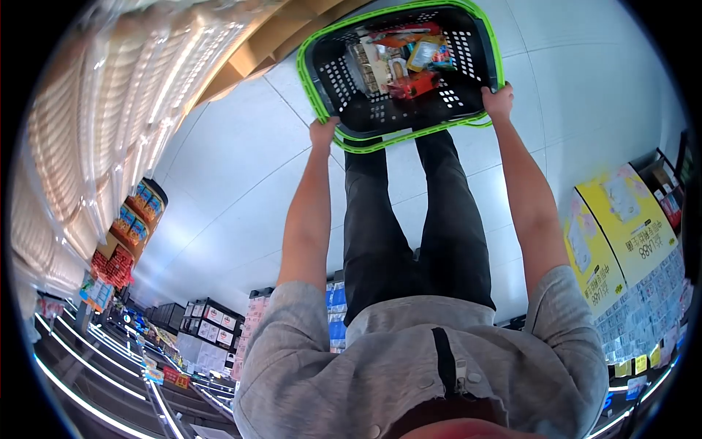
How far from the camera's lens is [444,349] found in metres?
0.208

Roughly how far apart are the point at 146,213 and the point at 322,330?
73.01 inches

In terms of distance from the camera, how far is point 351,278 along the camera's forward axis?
52.9cm

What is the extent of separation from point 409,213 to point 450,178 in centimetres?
73.9

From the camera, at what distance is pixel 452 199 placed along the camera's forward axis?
0.563 m

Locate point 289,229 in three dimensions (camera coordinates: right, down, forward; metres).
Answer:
(-0.108, 0.003, 0.361)

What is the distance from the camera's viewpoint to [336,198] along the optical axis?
3.931 ft

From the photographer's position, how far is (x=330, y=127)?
1.640ft

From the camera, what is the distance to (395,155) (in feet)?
3.625

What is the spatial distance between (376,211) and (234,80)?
24.28 inches

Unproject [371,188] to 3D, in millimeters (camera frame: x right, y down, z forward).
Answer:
(49, -115, 662)

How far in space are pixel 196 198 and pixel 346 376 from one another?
184.7 cm

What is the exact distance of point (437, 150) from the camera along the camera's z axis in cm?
66.3

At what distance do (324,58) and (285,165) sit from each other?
0.801 meters

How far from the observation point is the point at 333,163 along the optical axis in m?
1.173

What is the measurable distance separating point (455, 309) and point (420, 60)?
2.613ft

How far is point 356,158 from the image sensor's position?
2.514ft

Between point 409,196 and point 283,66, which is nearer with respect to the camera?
point 283,66

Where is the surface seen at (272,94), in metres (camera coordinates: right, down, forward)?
(-0.397, -0.640, 0.899)
